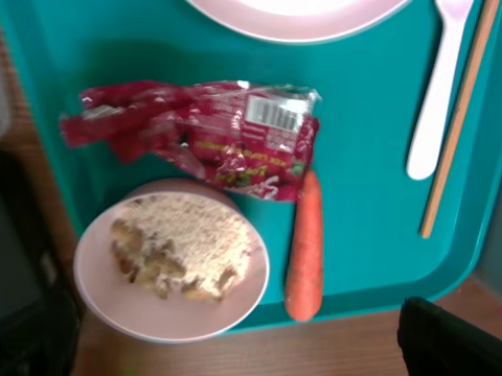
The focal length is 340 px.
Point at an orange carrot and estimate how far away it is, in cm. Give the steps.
Location: (305, 265)
Opposite edges: (292, 245), (322, 245)
Size in pixels = 322 − 292 = 30 px
Actual size ≈ 2.2 cm
Depth = focal length × actual size / size in pixels = 340 × 2.2 / 30 = 24.9 cm
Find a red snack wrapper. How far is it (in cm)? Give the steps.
Location: (231, 128)
Opposite edges: (61, 122), (312, 145)
Size in pixels = √((312 − 61)² + (145 − 122)²) = 252 px
Actual size ≈ 14.1 cm
Depth = focal length × actual size / size in pixels = 340 × 14.1 / 252 = 19.0 cm
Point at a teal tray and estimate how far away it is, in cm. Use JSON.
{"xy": [85, 43], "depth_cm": 19.3}
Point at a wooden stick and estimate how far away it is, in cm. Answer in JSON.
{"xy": [482, 36], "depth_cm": 20.5}
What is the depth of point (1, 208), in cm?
19.3
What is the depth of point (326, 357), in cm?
33.7
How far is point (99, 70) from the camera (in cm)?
20.0
